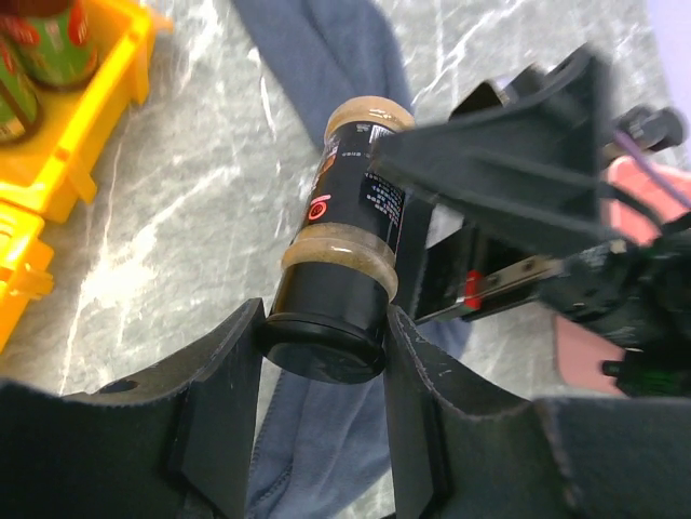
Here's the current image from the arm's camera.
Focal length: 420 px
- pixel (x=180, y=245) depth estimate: 32.6 centimeters.
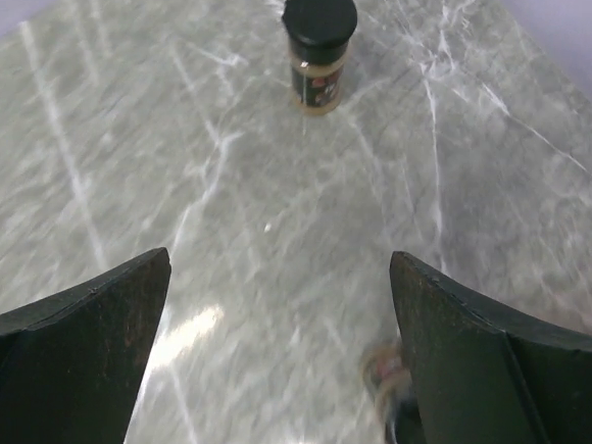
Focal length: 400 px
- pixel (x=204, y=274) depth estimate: 30.6 centimeters.
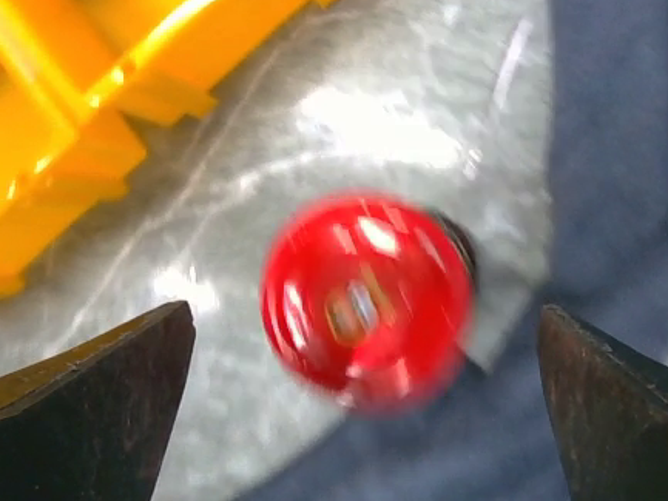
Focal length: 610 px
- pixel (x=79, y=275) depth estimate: 36.7 centimeters.
